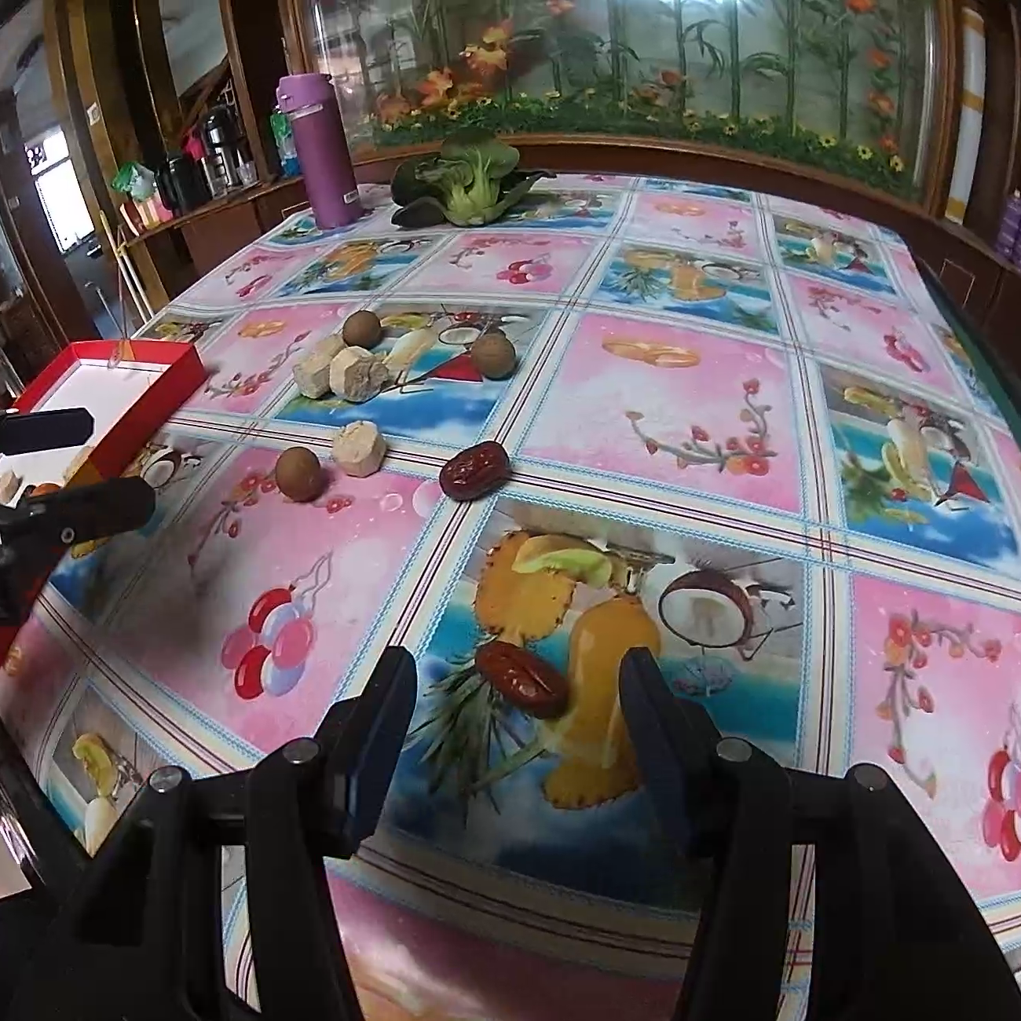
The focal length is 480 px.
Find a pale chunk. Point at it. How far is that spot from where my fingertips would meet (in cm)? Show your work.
Where the fingertips would meet: at (521, 664), depth ≈ 12.9 cm
Pale chunk: at (360, 448), depth ≈ 19.7 cm
Forward = object depth − fingertip depth = 19.7 − 12.9 = 6.8 cm
Right of the fingertips ≈ -6.8 cm
Down from the fingertips ≈ -7.1 cm
Distance = √(forward² + right² + down²) = √(6.8² + (-6.8)² + (-7.1)²) = 12.0 cm
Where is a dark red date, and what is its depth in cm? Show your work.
Location: (524, 680)
Edges: (477, 651), (567, 706)
Size in pixels = √((567 − 477)² + (706 − 651)²) = 105 px
Physical size ≈ 3.2 cm
Distance = focal length × physical size / size in pixels = 480 × 3.2 / 105 = 14.6 cm
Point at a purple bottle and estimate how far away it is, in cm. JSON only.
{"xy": [323, 150], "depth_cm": 40.2}
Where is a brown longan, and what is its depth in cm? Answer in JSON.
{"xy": [300, 473], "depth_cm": 18.7}
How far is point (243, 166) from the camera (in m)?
1.130
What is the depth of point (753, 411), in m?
0.212
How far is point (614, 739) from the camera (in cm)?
13.0
